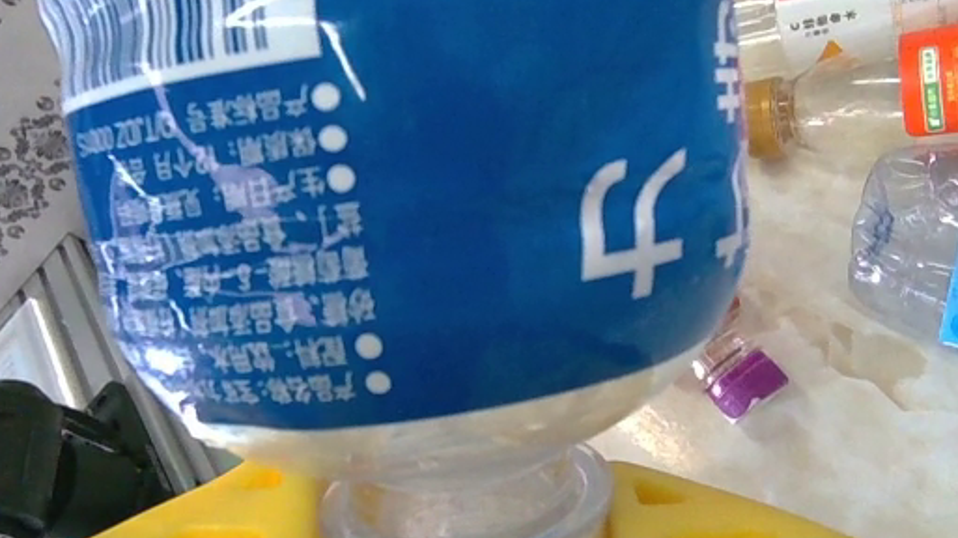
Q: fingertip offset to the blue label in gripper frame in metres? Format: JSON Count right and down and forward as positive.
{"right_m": -0.003, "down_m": -0.059, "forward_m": -0.019}
